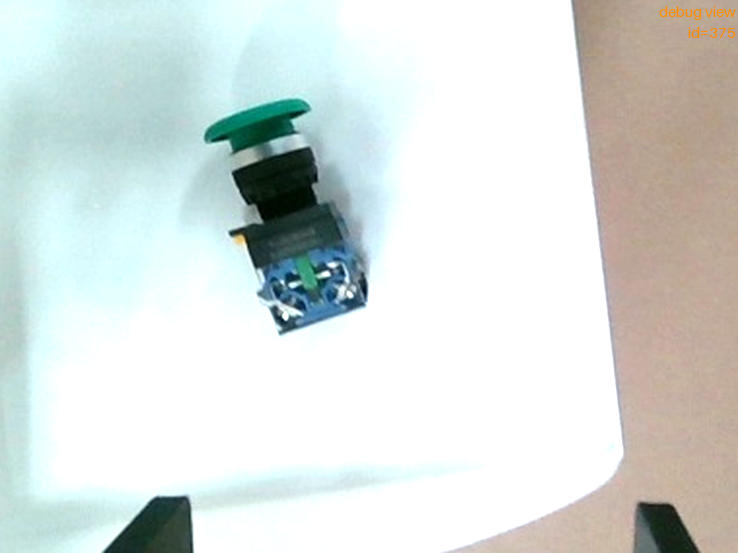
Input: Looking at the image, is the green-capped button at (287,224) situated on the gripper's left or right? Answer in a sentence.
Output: The lateral correction needed for the green-capped button at (287,224) is to the left.
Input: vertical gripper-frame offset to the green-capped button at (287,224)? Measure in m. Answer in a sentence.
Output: In the wrist view, the vertical jog that puts the tool tip in line with the green-capped button at (287,224) is 0.055m up.
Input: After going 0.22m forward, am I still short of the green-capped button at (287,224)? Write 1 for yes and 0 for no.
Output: 0
